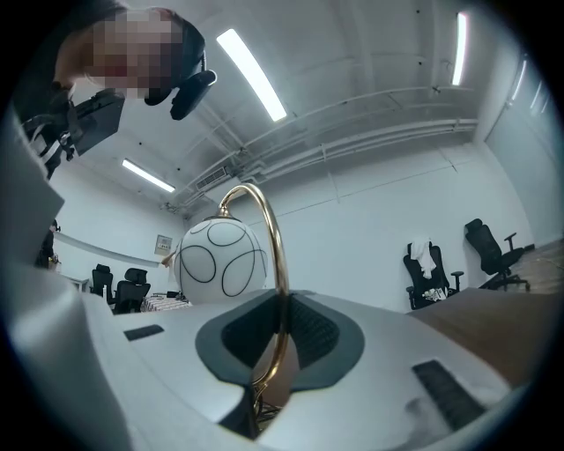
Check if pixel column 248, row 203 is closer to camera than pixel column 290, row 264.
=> no
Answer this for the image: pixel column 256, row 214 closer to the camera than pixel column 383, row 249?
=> no
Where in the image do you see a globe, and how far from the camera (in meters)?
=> column 222, row 260, 0.12 meters
